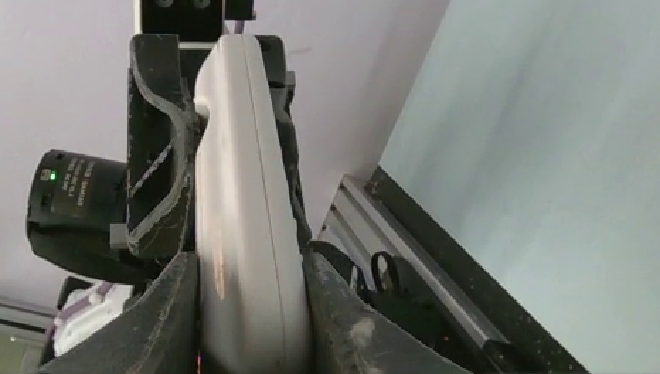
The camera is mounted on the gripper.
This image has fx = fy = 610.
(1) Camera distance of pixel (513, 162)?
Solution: approx. 48.5 centimetres
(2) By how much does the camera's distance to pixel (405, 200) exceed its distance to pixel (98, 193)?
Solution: approx. 31.5 centimetres
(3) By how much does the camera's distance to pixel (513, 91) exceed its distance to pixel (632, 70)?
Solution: approx. 10.9 centimetres
